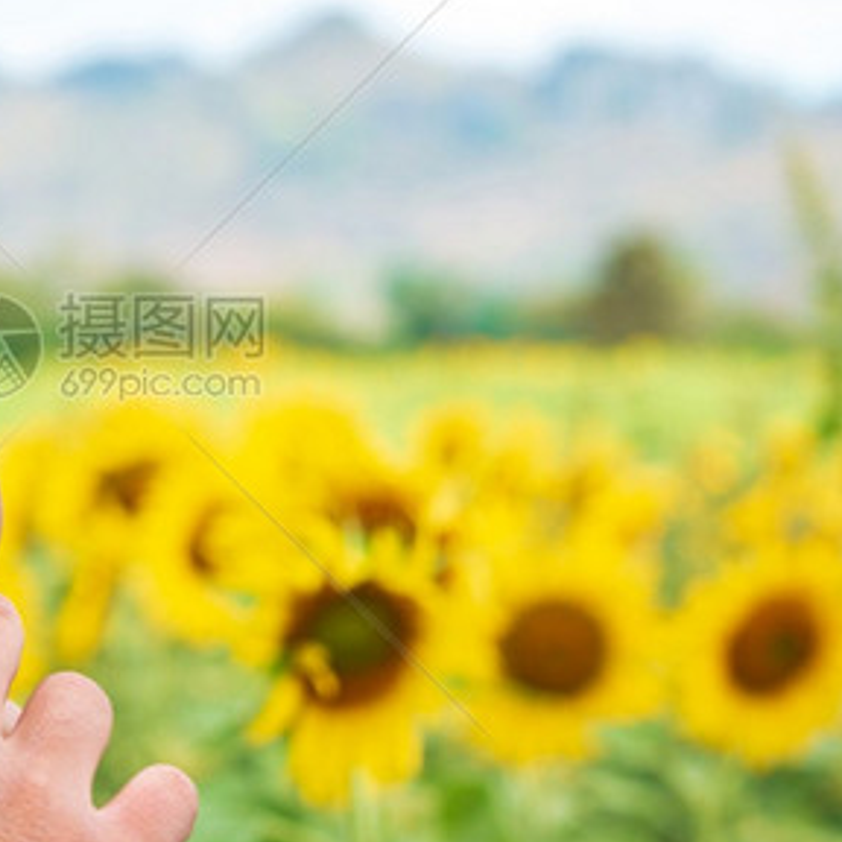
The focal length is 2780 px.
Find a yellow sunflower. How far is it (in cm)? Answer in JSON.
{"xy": [355, 662], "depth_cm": 177.0}
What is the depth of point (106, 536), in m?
2.011
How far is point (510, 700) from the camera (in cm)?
188.8
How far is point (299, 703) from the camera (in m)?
1.773
